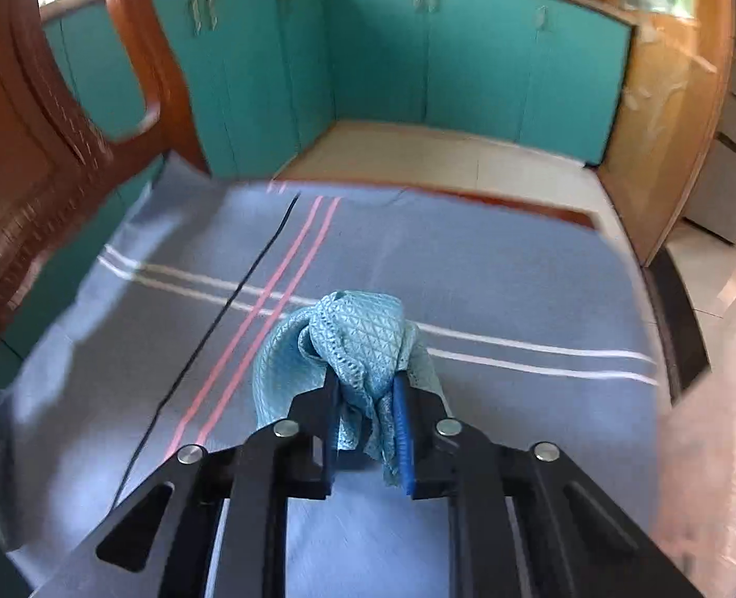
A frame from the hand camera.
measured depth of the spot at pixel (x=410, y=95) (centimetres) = 116
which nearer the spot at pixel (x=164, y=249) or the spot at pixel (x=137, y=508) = spot at pixel (x=137, y=508)
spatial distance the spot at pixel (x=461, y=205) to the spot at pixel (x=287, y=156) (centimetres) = 102
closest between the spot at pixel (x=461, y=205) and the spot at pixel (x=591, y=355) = spot at pixel (x=591, y=355)
